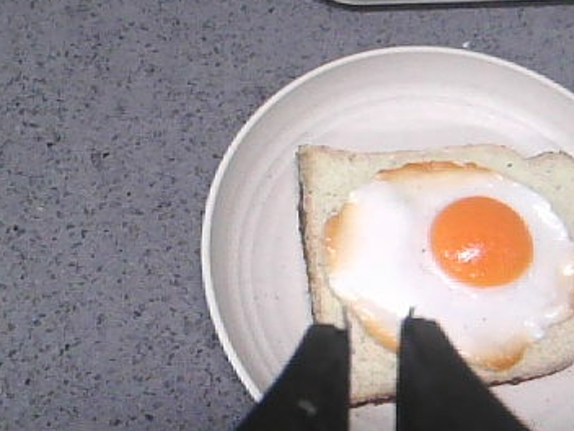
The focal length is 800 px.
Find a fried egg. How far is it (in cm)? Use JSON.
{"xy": [452, 244], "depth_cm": 31.4}
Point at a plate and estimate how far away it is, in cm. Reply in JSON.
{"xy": [397, 97], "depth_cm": 36.7}
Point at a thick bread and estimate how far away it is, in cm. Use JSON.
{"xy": [328, 170], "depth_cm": 32.9}
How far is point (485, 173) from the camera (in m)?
0.336
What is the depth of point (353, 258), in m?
0.305
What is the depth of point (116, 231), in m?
0.323
